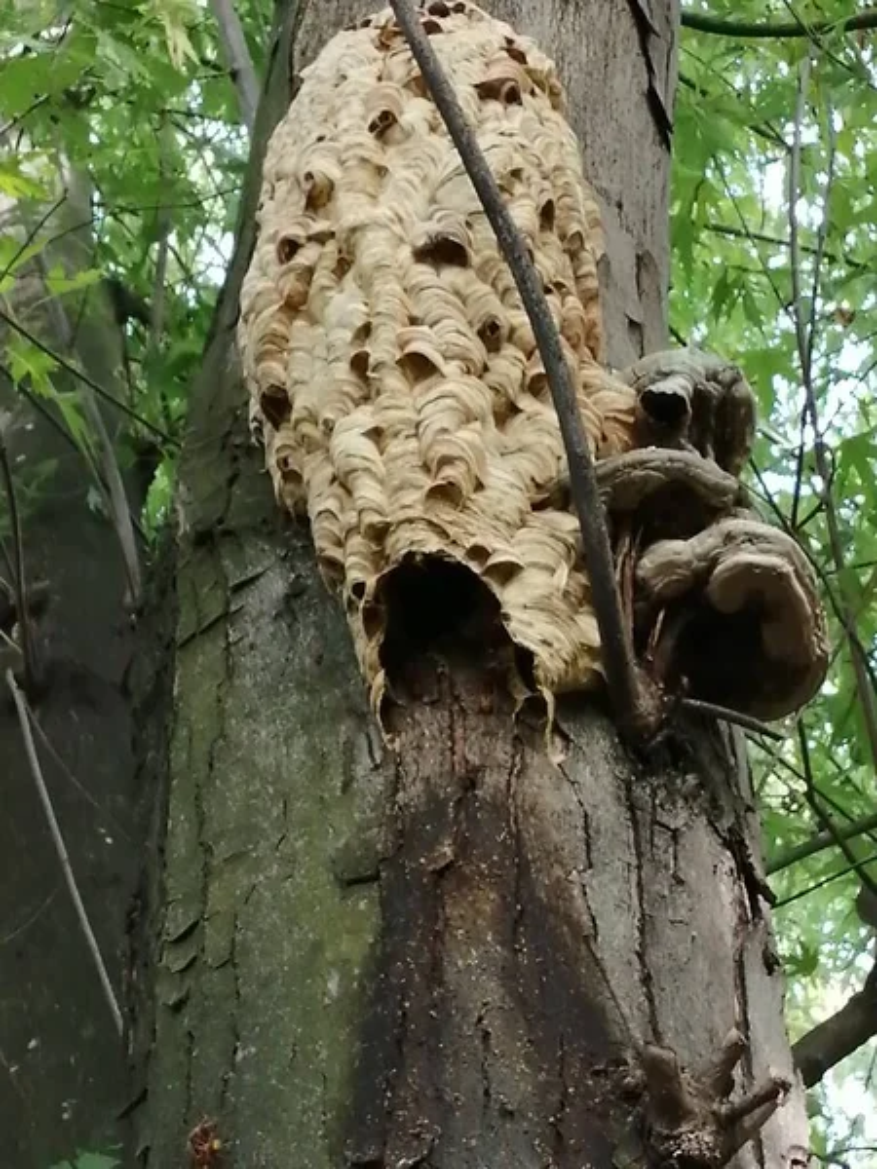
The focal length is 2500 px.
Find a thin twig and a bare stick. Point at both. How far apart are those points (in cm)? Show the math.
Thin twig: at (798, 265), depth ≈ 251.2 cm
Bare stick: at (104, 454), depth ≈ 265.4 cm
Difference across the image ≈ 73.9 cm
Depth difference = 265.4 − 251.2 = 14.2 cm
Distance = √(difference across the image² + depth difference²) = √(73.9² + 14.2²) = 75.3 cm
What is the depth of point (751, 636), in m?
1.793
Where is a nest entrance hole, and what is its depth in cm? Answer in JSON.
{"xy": [445, 626], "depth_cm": 175.4}
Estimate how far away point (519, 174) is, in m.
1.974
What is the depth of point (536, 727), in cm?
172.3
